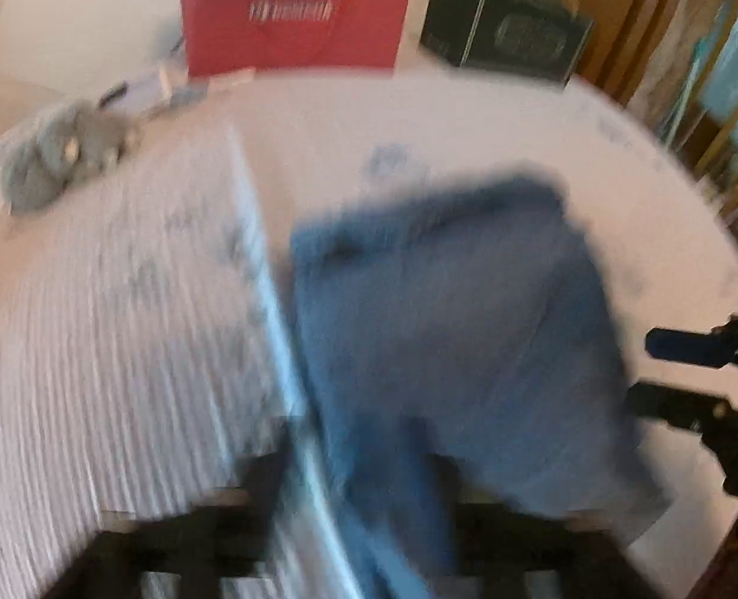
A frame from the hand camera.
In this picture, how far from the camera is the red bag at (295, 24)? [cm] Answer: It's roughly 34.0 cm from the lens.
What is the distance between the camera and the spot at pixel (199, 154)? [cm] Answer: Approximately 29.3 cm.
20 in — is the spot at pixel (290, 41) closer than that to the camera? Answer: Yes
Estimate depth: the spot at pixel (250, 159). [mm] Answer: Around 294 mm.
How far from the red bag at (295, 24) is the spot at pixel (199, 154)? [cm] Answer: I'd say 21.2 cm.
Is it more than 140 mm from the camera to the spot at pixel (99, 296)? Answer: Yes
